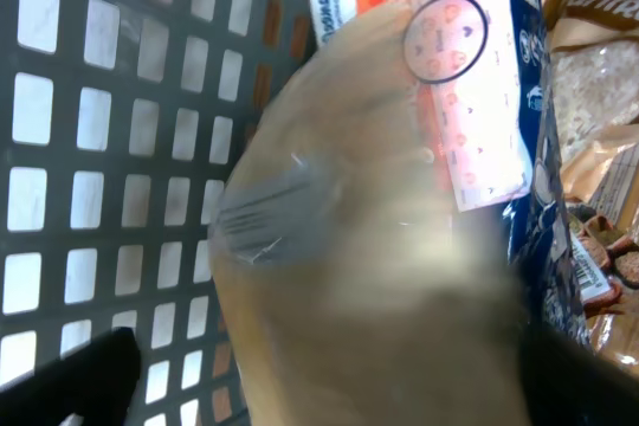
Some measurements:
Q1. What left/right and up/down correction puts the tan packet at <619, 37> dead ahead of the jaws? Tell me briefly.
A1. Correction is 0.125 meters to the right and 0.069 meters up.

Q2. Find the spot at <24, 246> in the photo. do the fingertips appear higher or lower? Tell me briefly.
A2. In the photo, the fingertips appear lower than the spot at <24, 246>.

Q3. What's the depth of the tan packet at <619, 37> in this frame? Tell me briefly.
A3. The tan packet at <619, 37> sits about 0.154 meters away.

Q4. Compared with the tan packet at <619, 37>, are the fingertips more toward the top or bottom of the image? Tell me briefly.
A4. The fingertips are nearer the bottom of the image than the tan packet at <619, 37>.

